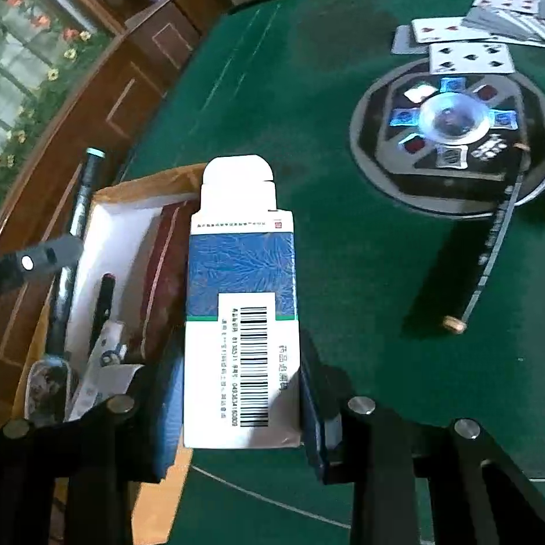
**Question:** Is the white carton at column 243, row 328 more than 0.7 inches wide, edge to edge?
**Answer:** yes

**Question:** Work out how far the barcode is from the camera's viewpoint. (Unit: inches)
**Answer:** The depth is 4.0 inches.

